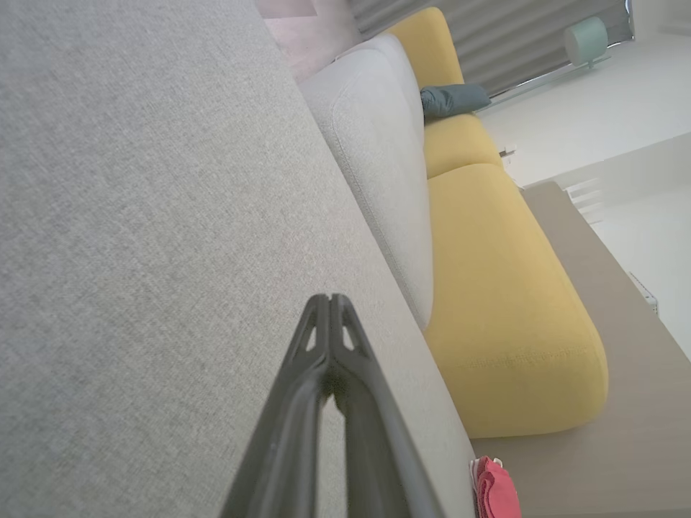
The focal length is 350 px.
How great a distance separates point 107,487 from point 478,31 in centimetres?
393.1

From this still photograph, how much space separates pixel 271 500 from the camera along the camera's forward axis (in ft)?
0.164

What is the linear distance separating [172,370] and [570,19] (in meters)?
4.059

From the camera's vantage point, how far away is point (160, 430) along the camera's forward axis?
0.440 ft

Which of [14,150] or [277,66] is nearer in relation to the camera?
[14,150]

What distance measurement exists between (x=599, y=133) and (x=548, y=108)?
0.732 m

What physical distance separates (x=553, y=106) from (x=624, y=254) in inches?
60.02

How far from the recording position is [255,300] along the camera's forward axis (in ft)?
0.660

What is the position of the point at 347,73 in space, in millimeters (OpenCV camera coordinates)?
(4, -458, 880)

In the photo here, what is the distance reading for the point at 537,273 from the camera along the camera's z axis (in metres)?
0.916

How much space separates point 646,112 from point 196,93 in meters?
2.569

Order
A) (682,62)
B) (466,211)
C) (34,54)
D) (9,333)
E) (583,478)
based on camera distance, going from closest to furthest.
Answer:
(9,333) < (34,54) < (583,478) < (466,211) < (682,62)

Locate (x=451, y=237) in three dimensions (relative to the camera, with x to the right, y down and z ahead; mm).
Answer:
(353, -71, 1199)

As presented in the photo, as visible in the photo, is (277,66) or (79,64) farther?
(277,66)

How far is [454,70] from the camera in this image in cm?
255.0

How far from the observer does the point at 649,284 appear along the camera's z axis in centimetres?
140.3

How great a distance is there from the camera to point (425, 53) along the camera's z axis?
2509mm

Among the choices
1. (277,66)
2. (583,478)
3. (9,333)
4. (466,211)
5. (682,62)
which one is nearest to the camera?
(9,333)

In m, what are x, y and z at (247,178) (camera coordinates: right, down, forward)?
(-0.064, -0.053, 0.229)

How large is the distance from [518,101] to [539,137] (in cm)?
94.3

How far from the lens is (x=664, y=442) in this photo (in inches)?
29.88

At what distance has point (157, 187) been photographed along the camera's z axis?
6.46 inches

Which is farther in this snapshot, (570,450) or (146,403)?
(570,450)
